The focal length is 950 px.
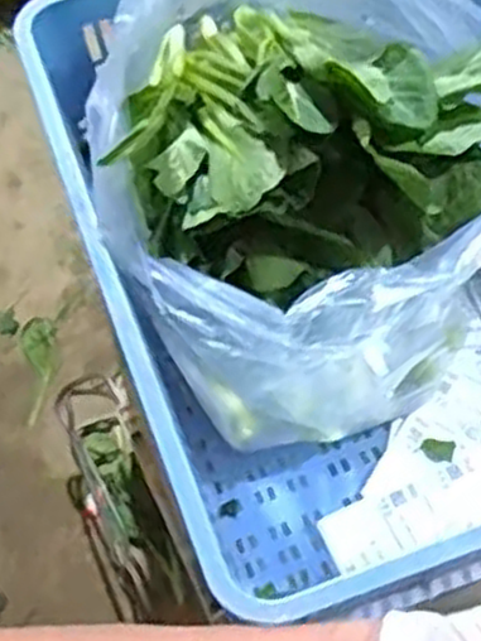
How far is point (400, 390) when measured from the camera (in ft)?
2.513

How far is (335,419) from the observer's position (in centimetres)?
73.0

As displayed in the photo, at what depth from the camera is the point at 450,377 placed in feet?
2.734

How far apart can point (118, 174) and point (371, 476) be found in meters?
0.327

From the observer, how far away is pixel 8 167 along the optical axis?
179.6 cm

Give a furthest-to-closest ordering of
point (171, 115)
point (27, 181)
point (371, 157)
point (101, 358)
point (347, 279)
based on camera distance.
point (27, 181) → point (101, 358) → point (171, 115) → point (371, 157) → point (347, 279)

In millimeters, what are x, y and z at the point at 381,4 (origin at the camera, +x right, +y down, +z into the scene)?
(128, -287, 870)

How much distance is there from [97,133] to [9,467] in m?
0.887

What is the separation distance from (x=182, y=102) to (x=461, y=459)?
0.397 metres

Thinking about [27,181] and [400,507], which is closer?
[400,507]

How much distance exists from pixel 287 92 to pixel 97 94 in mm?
161

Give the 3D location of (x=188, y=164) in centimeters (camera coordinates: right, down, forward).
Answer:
(-4.4, -13.2, 80.2)

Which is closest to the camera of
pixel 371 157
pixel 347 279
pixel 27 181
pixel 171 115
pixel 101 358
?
pixel 347 279

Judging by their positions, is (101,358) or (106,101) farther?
(101,358)

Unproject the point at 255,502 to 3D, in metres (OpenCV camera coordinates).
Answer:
(0.013, 0.156, 0.806)

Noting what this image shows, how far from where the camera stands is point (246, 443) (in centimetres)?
80.5

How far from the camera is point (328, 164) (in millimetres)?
751

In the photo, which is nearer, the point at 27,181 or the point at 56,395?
the point at 56,395

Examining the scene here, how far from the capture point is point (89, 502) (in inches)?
57.61

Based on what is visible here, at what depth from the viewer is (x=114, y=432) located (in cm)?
149.5

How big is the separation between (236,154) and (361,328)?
7.61 inches

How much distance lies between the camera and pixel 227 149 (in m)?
0.799

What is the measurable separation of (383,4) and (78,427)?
0.869m
